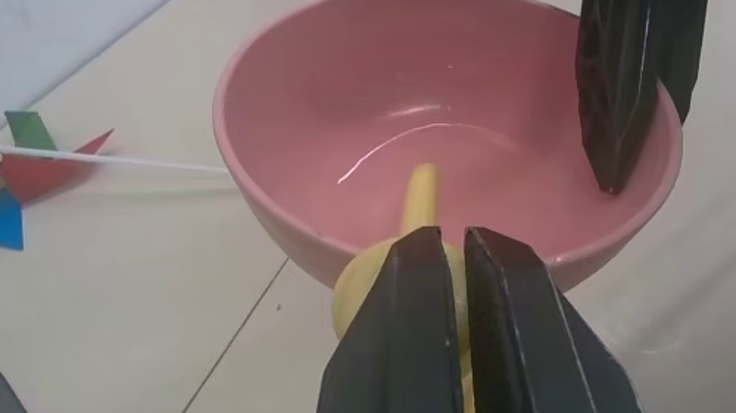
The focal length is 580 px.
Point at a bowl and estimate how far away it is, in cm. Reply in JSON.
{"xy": [430, 108], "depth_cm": 21.8}
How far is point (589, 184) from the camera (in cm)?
17.9
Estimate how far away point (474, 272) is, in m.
0.085
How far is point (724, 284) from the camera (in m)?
0.321
